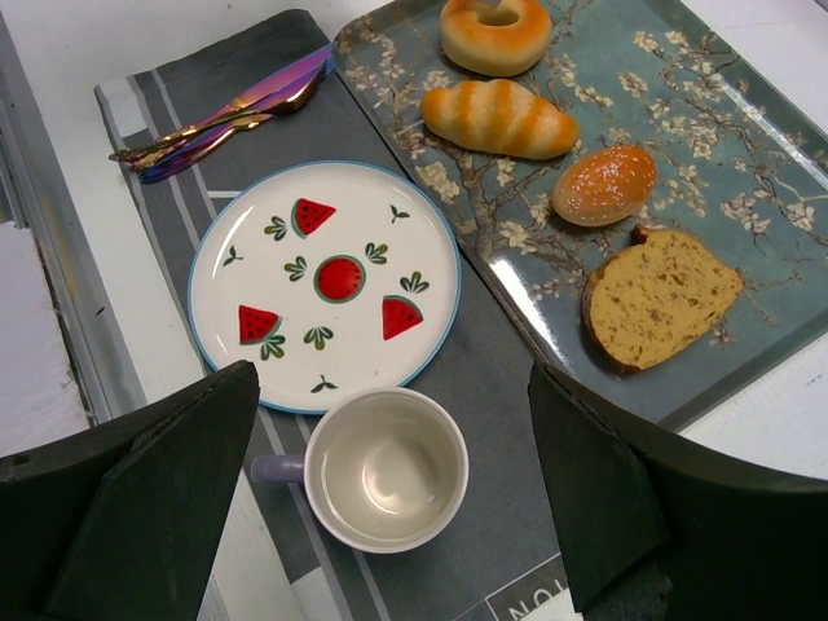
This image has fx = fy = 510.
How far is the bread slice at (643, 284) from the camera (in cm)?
34.9
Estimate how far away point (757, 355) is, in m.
0.366
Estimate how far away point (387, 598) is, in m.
0.321
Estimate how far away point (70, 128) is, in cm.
46.3
